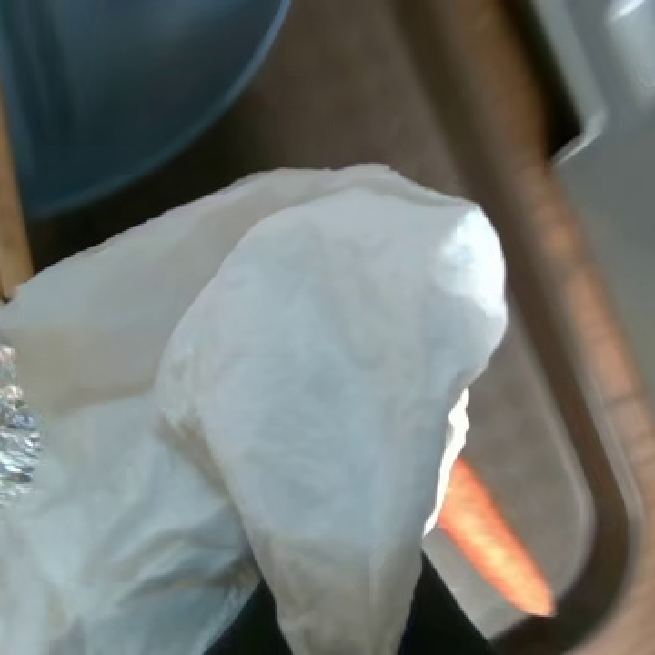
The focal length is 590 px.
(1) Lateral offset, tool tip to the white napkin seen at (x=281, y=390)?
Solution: 0.4 in to the left
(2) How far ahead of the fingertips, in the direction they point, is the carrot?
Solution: ~3.3 in
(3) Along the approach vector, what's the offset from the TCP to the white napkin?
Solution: ~0.4 in
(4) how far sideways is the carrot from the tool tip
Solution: 1.8 in to the right
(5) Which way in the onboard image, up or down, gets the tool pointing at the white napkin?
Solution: up
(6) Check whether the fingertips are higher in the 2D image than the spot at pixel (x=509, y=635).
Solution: yes
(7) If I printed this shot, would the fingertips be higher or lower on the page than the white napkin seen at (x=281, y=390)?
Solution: lower
